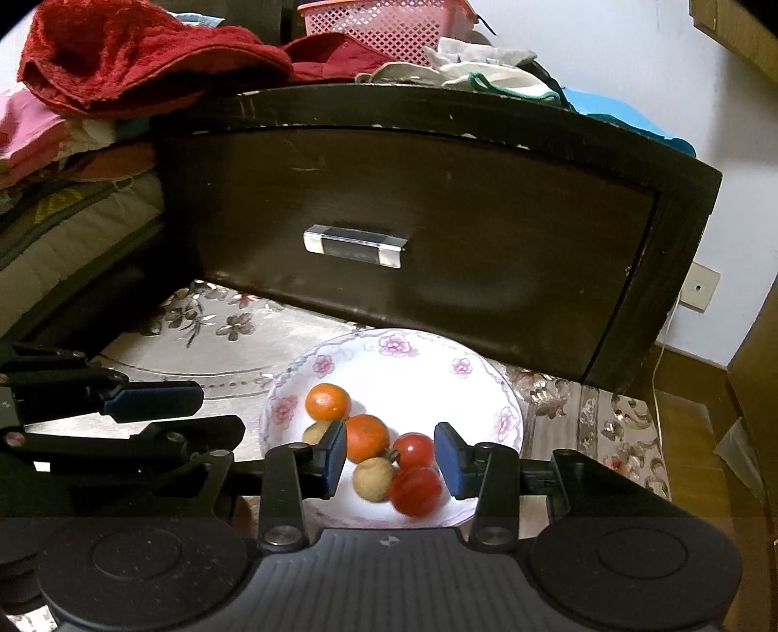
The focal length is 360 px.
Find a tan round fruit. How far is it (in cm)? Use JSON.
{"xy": [373, 478], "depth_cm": 20.9}
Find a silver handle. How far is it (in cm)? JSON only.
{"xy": [354, 245], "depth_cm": 28.8}
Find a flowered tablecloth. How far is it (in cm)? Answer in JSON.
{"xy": [213, 320], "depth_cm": 36.4}
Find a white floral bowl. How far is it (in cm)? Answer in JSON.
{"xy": [505, 389], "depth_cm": 25.9}
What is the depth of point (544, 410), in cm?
28.3
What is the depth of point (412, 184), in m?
0.256
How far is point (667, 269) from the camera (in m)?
0.210
